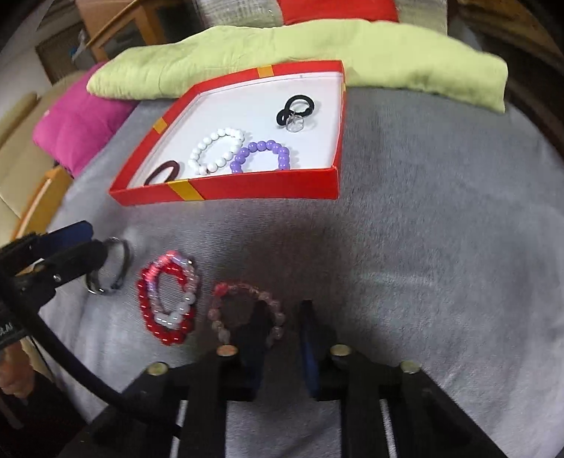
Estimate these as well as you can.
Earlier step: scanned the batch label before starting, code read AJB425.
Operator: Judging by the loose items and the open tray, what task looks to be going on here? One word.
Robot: Sorting
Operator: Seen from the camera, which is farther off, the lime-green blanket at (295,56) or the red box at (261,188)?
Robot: lime-green blanket
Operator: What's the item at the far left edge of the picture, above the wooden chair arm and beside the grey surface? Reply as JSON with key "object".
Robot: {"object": "pink cushion"}
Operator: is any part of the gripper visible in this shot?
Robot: Yes, at the bottom edge.
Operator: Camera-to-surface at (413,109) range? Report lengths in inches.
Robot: 9.1
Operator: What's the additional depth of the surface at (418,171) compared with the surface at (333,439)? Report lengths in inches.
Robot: 3.5
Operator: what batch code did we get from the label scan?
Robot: The label scan gave batch code AJB425.
